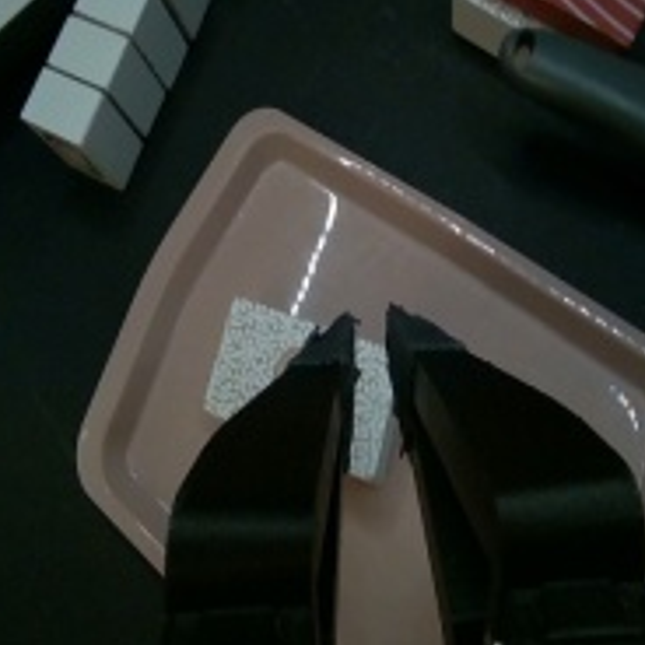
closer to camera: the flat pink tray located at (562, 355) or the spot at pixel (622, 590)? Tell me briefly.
The spot at pixel (622, 590), I think.
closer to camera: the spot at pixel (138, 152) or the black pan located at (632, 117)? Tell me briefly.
The black pan located at (632, 117), I think.
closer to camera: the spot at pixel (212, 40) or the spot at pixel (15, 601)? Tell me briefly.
The spot at pixel (15, 601), I think.
